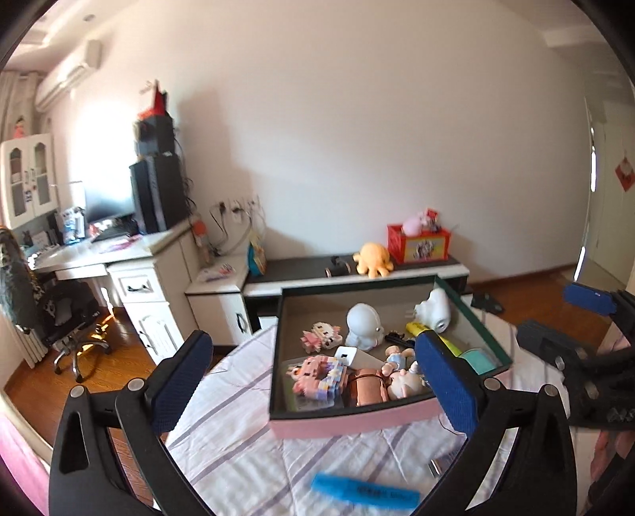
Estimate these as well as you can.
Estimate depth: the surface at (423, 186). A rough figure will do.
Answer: 135 centimeters
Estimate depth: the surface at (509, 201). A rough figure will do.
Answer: 141 centimeters
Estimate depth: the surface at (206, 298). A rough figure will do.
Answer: 108 centimeters
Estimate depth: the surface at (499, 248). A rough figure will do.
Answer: 155 centimeters
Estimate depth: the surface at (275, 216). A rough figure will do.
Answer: 136 centimeters
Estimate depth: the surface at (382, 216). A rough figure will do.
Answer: 140 centimeters
